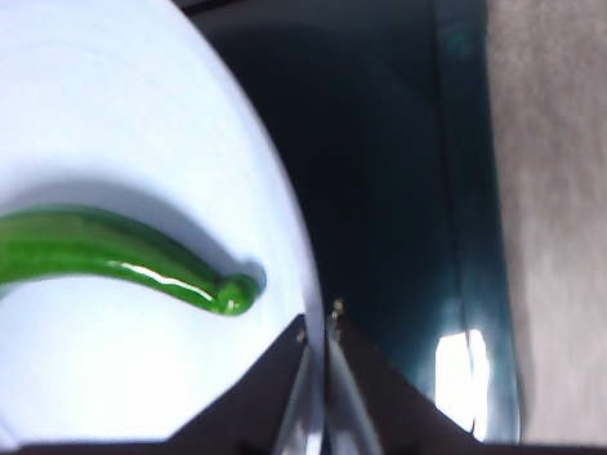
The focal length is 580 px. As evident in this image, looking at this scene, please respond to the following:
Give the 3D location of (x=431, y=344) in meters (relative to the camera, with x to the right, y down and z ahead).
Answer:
(0.038, 0.035, 0.171)

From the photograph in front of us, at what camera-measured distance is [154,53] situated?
14.7 centimetres

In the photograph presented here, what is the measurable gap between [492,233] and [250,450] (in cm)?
10.9

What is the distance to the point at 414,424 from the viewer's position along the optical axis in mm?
84

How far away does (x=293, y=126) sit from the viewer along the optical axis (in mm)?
184

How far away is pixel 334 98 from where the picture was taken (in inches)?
6.95

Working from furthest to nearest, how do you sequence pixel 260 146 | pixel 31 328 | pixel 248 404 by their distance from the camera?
pixel 31 328 > pixel 260 146 > pixel 248 404

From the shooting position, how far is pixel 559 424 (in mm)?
160

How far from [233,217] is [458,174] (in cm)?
6.3

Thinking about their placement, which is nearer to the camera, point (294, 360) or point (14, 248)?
point (294, 360)

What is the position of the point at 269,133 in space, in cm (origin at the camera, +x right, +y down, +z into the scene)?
(-1.1, -3.1, 18.9)

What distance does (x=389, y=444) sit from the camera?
7.9cm

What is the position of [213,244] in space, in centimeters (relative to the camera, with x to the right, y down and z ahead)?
(-2.5, 0.5, 15.9)

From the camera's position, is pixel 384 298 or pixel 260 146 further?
pixel 384 298

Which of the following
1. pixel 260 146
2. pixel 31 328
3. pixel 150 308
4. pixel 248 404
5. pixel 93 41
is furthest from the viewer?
pixel 31 328

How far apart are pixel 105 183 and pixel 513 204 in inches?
4.58

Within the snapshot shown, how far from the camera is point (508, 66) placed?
6.13 inches

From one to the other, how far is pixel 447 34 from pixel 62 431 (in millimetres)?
179

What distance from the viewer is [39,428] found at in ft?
0.685

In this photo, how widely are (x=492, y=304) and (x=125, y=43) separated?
0.120m

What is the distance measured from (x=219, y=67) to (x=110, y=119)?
0.055 m

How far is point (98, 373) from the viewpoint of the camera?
194 millimetres

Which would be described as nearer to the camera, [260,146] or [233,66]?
[260,146]
